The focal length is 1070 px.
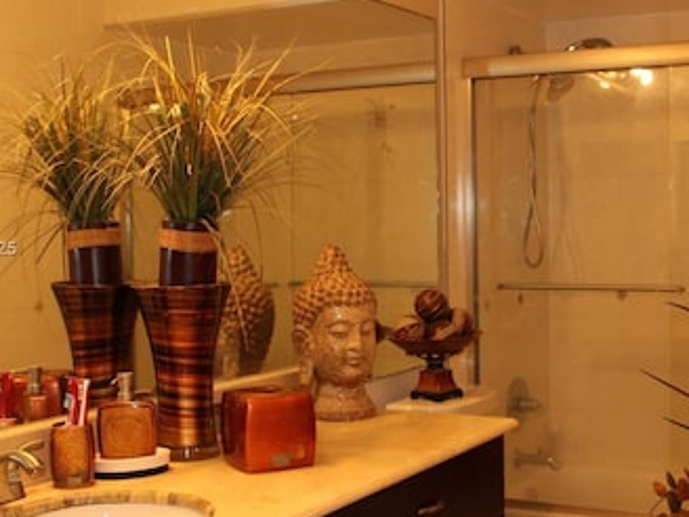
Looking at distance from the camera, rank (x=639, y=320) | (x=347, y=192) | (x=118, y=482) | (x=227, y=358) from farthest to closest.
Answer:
(x=639, y=320) → (x=347, y=192) → (x=227, y=358) → (x=118, y=482)

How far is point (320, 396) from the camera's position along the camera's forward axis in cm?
257

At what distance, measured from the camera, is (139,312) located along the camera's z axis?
7.02ft

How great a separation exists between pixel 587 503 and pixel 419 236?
112 cm

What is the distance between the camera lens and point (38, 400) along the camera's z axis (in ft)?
6.49

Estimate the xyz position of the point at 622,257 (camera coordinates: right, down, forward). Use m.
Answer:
(0.95, 0.00, 3.61)

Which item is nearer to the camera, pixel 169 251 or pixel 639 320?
pixel 169 251

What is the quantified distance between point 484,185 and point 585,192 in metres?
0.38

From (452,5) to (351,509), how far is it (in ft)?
6.66

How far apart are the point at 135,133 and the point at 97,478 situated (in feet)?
2.12

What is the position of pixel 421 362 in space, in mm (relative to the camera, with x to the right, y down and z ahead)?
(230, 310, 3186)

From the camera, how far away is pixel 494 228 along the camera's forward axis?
3613 mm

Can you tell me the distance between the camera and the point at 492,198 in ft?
11.8

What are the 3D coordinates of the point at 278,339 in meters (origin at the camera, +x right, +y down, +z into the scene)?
(-0.16, 0.20, 2.64)

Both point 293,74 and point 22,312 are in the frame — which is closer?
point 22,312

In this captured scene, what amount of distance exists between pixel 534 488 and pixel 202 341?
1.94 metres

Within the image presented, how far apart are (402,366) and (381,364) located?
9cm

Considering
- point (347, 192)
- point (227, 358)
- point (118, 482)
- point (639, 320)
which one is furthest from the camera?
point (639, 320)

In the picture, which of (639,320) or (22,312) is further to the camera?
(639,320)

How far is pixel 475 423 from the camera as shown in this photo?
2.50 metres

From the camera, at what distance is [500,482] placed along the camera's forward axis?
252cm

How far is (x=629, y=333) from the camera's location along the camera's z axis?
359cm

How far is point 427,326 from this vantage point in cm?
285
